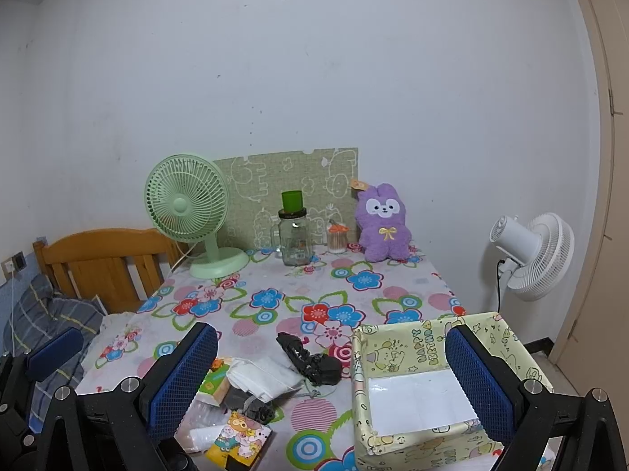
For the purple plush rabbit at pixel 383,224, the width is 12.4cm.
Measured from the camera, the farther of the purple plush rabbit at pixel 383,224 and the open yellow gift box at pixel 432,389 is the purple plush rabbit.
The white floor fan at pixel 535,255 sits 65.4cm from the camera.
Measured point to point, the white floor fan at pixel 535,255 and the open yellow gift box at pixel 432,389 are 60.5cm apart.
